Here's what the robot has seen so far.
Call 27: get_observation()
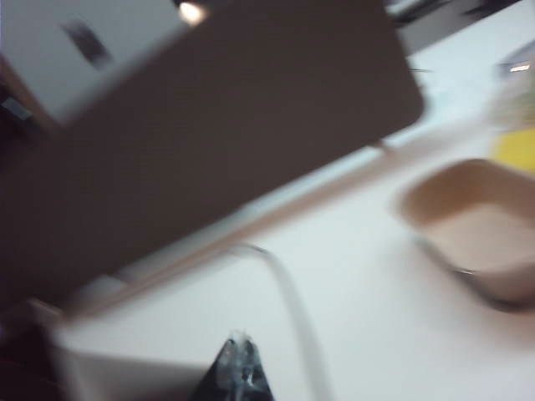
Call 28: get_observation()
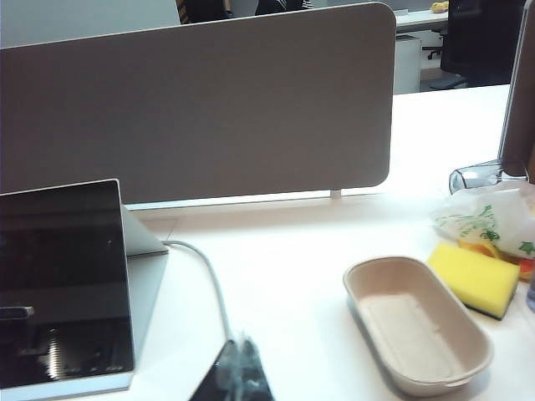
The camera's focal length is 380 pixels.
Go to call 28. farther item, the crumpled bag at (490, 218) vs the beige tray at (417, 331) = The crumpled bag
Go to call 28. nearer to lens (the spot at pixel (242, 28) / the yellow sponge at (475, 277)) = The yellow sponge at (475, 277)
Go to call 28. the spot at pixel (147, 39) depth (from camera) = 0.615 m
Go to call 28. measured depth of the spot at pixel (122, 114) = 0.681 m
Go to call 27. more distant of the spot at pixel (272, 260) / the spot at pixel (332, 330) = The spot at pixel (272, 260)
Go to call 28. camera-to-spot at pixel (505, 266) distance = 0.474 m
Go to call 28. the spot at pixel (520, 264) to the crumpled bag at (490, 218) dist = 0.070 m
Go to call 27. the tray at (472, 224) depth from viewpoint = 0.376 m
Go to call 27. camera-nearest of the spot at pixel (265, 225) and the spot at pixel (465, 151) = The spot at pixel (465, 151)
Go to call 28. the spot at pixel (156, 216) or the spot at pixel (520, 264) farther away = The spot at pixel (156, 216)
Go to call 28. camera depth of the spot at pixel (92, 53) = 0.631 m
